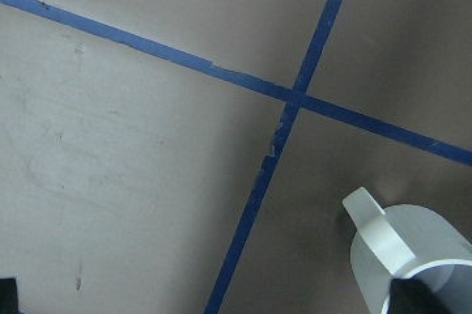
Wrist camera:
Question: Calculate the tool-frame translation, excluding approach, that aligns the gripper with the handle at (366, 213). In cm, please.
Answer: 12.3 centimetres to the right, then 5.6 centimetres down.

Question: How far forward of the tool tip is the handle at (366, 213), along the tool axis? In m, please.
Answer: 0.223 metres.

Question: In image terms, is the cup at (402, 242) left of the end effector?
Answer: No.

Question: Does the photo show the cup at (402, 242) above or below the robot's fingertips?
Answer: Above.

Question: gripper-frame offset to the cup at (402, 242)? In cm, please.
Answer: 13.4 centimetres to the right, then 6.3 centimetres down, then 19.2 centimetres forward.

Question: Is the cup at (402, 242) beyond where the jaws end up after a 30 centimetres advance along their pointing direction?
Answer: No.

